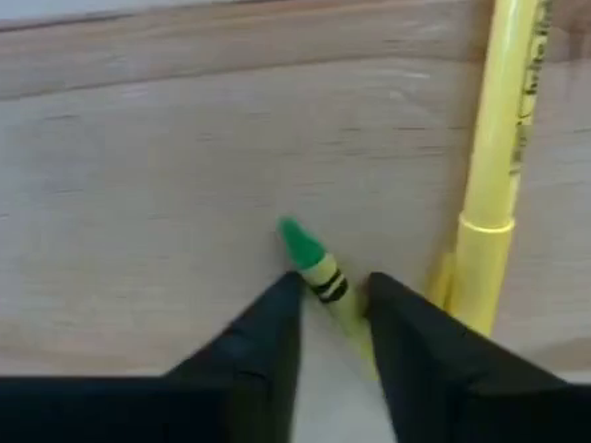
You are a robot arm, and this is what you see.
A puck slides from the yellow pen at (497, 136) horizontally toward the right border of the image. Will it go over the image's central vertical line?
No.
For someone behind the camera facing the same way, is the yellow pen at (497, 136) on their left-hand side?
No.
